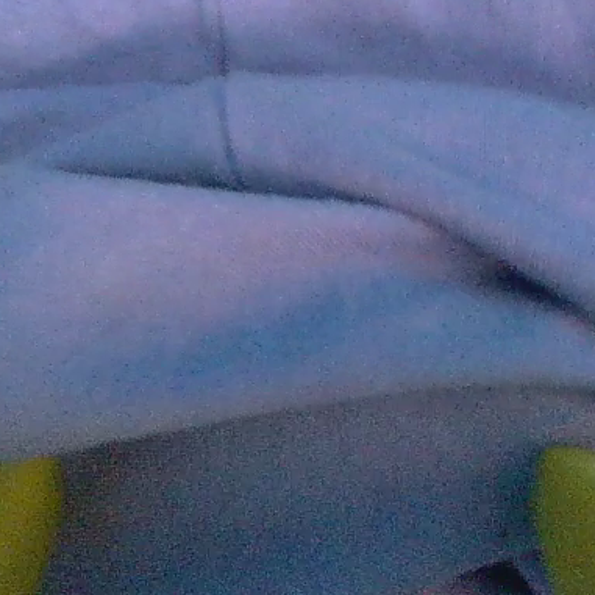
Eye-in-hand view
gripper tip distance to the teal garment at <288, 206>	4.1 centimetres
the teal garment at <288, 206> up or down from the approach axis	up
